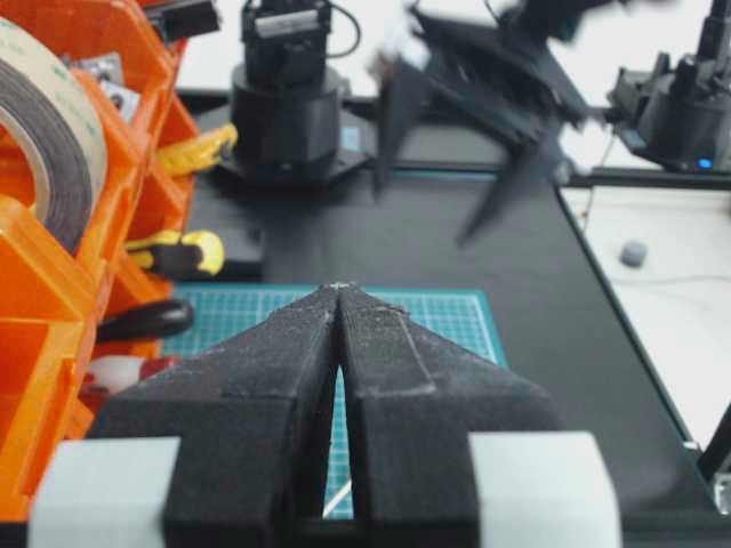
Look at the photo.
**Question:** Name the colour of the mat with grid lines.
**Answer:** The mat with grid lines is teal green.

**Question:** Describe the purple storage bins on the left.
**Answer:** The bins are orange, not purple.

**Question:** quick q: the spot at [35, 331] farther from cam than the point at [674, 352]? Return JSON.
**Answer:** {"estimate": false}

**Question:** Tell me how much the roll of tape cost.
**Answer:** I can't tell what the roll of tape cost from a photo.

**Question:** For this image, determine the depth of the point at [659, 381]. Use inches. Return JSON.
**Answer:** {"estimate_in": 21.8}

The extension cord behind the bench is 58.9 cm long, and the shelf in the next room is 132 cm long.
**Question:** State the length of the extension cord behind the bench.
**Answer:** The extension cord behind the bench is 58.9 cm long.

